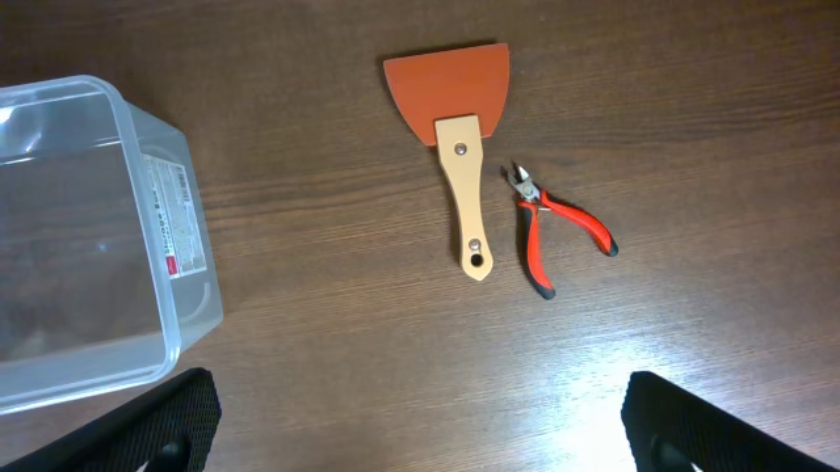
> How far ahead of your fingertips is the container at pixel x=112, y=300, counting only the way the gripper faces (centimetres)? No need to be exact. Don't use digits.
Twenty-two centimetres
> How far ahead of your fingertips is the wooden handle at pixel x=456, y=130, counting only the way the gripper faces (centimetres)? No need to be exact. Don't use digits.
Twenty-seven centimetres
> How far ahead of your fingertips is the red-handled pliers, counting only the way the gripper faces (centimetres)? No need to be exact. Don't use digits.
Twenty-five centimetres
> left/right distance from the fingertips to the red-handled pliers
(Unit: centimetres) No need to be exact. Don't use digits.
Right by ten centimetres
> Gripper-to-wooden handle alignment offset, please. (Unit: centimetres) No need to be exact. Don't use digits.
Right by three centimetres / up by one centimetre
